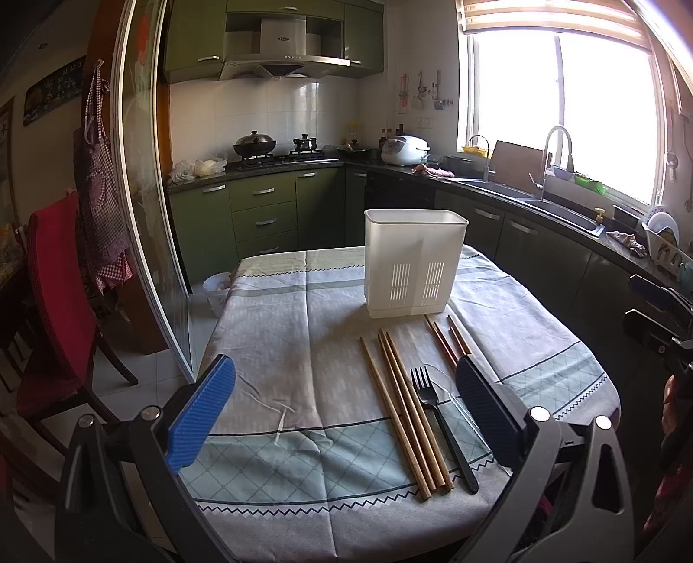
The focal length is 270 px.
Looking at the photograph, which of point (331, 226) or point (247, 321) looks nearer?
point (247, 321)

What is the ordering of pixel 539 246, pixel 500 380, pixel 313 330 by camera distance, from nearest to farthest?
pixel 500 380, pixel 313 330, pixel 539 246

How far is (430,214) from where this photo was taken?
379 millimetres

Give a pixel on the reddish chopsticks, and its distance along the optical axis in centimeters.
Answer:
[444, 344], 35.3 centimeters

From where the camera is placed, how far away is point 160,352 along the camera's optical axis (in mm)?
1207

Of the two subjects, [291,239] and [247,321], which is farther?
[291,239]

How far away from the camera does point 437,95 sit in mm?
1498

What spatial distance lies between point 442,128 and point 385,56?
35.31 inches

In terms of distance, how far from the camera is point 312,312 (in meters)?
0.422

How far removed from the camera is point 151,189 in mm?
1009

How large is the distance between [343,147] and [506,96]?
1.276 meters

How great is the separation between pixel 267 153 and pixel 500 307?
1839 mm

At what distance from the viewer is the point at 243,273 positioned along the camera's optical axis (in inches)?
20.73

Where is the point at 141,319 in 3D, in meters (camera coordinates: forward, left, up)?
(1.093, 1.060, -0.187)

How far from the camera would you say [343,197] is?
1966 mm

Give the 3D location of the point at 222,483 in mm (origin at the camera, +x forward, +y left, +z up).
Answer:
(182, 116, -190)

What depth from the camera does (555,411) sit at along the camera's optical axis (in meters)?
0.230

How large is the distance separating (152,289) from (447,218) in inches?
35.46
